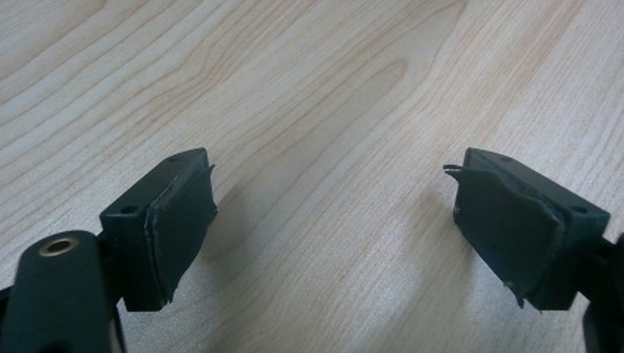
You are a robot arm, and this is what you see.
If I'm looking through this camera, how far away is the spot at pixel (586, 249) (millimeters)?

62 millimetres.

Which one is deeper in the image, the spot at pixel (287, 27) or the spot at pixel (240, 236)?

The spot at pixel (287, 27).

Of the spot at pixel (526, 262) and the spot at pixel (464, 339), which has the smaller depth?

The spot at pixel (526, 262).

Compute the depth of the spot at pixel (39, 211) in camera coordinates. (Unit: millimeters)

104 millimetres.

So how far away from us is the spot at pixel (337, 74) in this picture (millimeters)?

127 millimetres.

